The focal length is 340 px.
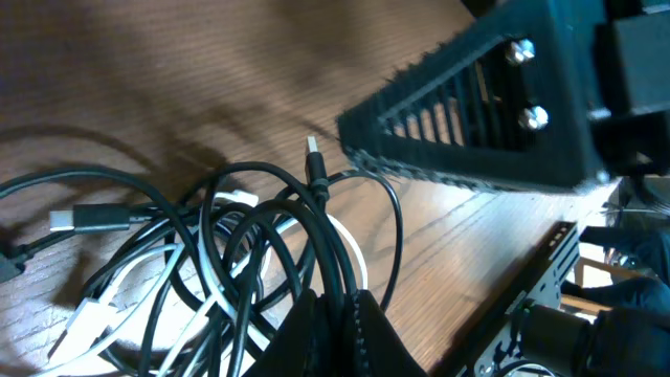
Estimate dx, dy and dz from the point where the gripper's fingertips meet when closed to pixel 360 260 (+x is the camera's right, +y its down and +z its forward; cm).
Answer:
(1.9, 2.1, 16.7)

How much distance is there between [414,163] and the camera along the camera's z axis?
0.116m

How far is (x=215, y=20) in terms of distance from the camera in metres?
0.195

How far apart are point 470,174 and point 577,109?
0.033 metres

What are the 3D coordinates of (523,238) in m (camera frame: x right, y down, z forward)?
(0.245, 0.065, 0.444)

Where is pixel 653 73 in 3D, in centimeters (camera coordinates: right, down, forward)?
(8.5, -3.1, 9.0)

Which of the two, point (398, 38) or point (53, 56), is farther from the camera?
point (398, 38)

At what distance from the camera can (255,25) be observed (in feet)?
0.687

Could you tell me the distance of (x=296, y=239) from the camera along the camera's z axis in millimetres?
235

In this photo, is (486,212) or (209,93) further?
(486,212)

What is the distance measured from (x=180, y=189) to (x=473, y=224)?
29.9 centimetres

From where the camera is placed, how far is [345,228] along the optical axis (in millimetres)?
262

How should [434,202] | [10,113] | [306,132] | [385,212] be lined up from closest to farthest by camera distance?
[10,113]
[306,132]
[385,212]
[434,202]

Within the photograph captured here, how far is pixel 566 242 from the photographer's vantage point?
481 mm

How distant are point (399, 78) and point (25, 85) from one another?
6.36 inches

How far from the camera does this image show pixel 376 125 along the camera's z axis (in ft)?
0.398

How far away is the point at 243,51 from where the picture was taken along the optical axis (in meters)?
0.206

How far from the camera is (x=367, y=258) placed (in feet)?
0.910

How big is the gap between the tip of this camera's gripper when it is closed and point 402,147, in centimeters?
5.8

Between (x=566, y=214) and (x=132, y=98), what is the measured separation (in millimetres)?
590

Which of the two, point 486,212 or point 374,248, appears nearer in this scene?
point 374,248

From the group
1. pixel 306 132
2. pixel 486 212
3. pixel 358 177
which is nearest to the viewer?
pixel 306 132

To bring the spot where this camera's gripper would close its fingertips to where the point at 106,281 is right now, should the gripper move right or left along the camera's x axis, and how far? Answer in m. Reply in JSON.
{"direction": "left", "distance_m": 0.107}

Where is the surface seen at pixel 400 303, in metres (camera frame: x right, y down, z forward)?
(0.057, 0.103, 0.305)

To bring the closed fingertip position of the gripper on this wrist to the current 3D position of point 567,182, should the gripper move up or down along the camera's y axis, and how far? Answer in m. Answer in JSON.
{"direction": "up", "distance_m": 0.035}

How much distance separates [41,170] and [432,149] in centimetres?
17.1

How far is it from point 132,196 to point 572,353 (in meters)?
0.405
